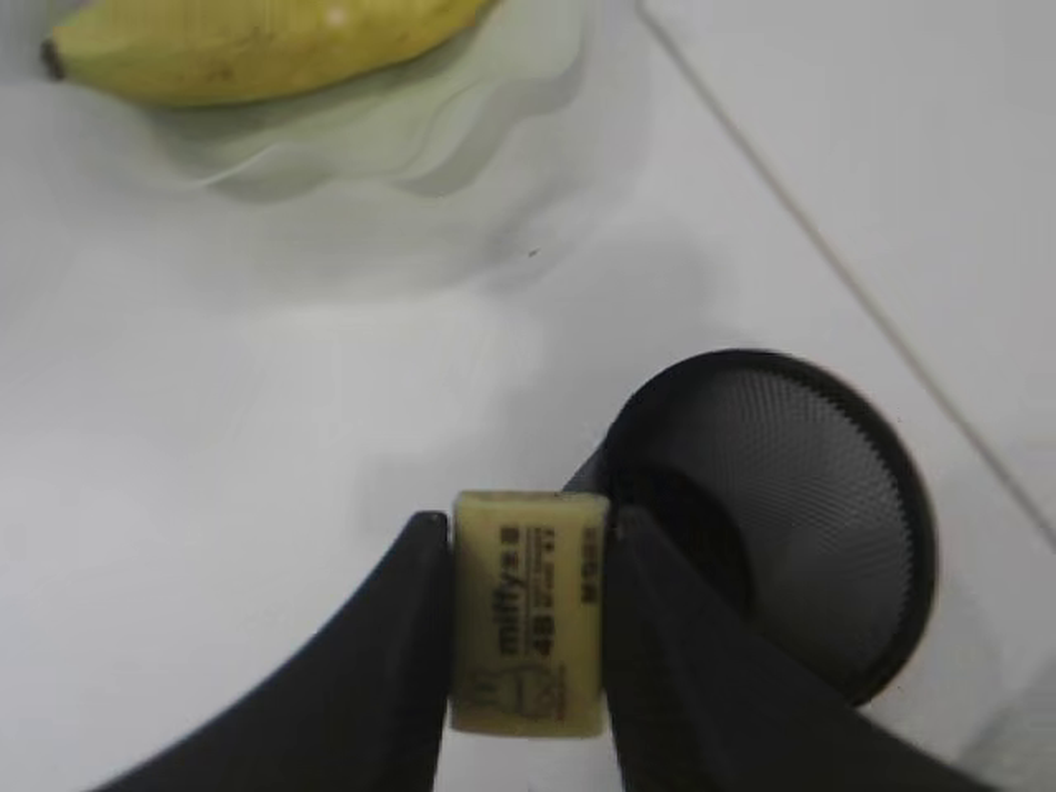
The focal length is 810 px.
What's the biggest dimension of the pale yellow eraser? Answer in centimetres. 3.3 cm
What depth would a depth sensor at the camera report for the pale yellow eraser? Answer in centimetres. 11.1 cm
I need the width of the pale yellow eraser. Answer in centimetres. 2.0 cm
